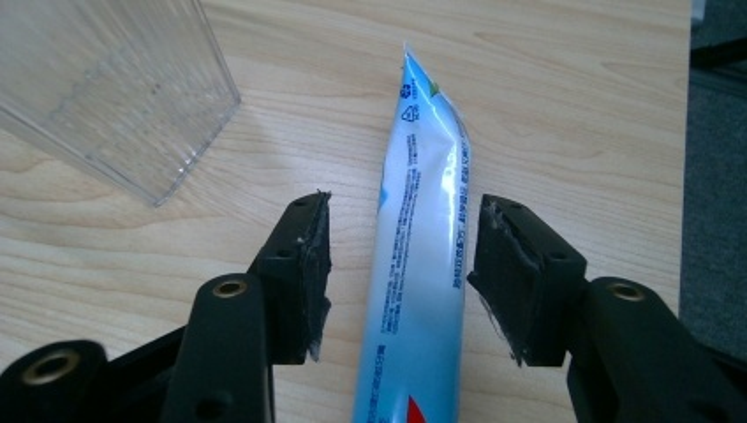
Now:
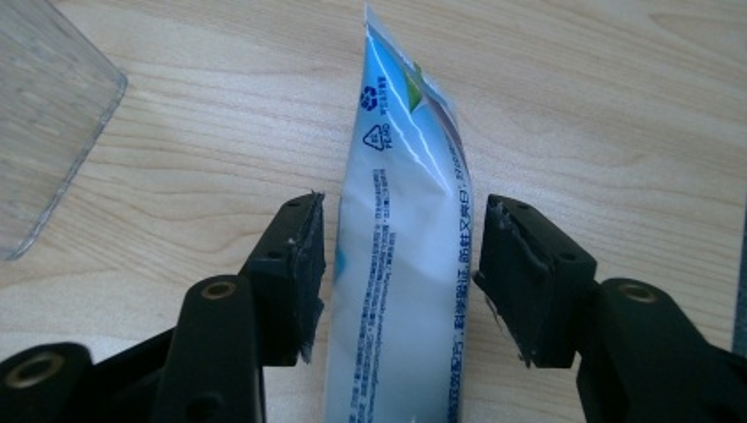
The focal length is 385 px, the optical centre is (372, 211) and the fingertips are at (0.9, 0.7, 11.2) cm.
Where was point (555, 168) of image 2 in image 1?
[537, 158]
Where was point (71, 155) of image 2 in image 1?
[199, 144]
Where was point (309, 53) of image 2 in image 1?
[362, 85]
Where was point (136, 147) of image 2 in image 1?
[242, 139]
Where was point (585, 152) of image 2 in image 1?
[558, 148]
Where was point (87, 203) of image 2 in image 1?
[207, 173]
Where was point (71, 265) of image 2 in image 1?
[193, 212]
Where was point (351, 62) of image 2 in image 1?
[391, 90]
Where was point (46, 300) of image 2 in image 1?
[174, 234]
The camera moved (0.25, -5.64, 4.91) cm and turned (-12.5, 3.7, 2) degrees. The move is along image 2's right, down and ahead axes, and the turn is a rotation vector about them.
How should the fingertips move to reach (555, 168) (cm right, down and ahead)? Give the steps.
Match in image 1: (537, 158)
Lens distortion: small
Without the rotation = (537, 158) rotated by (12.5, -3.7, -2) degrees = (513, 65)
Shift in y = 65 − 168 = -103 px
Pixels from centre = 65 − 211 = -146 px
Depth = (focal length × move down − pixels from centre × move ahead) / shift = (385 × (-5.64) − (-146) × 4.91) / (-103) = (-2171.4 − (-716.86)) / (-103) = -1454.54 / (-103) = 14.1 cm
Right of the camera = (x − centre x) × depth / focal length = (555 − 372) × 14.1 / 385 = 6.7 cm
Down from the camera = (y − centre y) × depth / focal length = (168 − 211) × 14.1 / 385 = -1.6 cm
From the fingertips = (right, down, depth) − fingertips = (6.7, -1.6, 14.1) − (0.9, 0.7, 11.2) = (5.8, -2.3, 2.9) cm
Between the fingers? no
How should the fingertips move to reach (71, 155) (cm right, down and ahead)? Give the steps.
Match in image 1: (199, 144)
Lens distortion: small
Without the rotation = (199, 144) rotated by (12.5, -3.7, -2) degrees = (152, 56)
Shift in y = 56 − 155 = -99 px
Pixels from centre = 56 − 211 = -155 px
Depth = (focal length × move down − pixels from centre × move ahead) / shift = (385 × (-5.64) − (-155) × 4.91) / (-99) = (-2171.4 − (-761.05)) / (-99) = -1410.35 / (-99) = 14.2 cm
Right of the camera ≈ -11.3 cm
Down from the camera ≈ -2.1 cm
From the fingertips = (right, down, depth) − fingertips = (-11.3, -2.1, 14.2) − (0.9, 0.7, 11.2) = (-12.2, -2.8, 3.0) cm
Between the fingers? no
